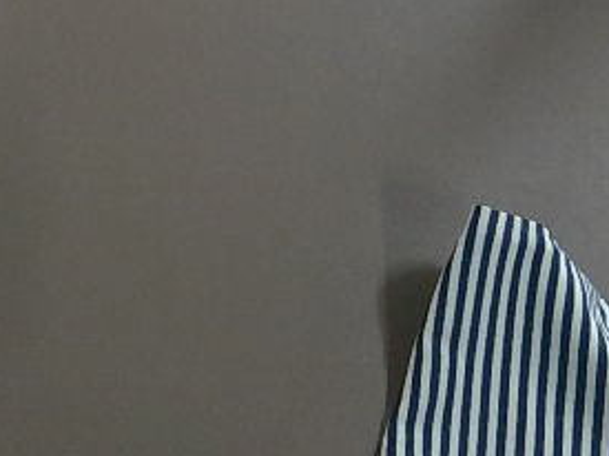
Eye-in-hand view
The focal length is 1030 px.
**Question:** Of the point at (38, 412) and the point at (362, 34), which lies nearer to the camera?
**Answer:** the point at (38, 412)

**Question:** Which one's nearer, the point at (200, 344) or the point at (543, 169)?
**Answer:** the point at (200, 344)

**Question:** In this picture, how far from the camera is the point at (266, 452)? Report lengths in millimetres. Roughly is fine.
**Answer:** 342 millimetres

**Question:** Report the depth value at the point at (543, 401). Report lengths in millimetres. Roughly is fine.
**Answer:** 366 millimetres

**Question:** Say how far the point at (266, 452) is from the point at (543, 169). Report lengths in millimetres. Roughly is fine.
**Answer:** 157 millimetres

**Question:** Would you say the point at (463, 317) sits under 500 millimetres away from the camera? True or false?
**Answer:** true

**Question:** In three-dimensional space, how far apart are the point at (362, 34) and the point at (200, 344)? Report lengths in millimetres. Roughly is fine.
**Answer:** 142 millimetres

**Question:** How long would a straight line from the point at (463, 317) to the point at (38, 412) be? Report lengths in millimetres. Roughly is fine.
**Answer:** 150 millimetres

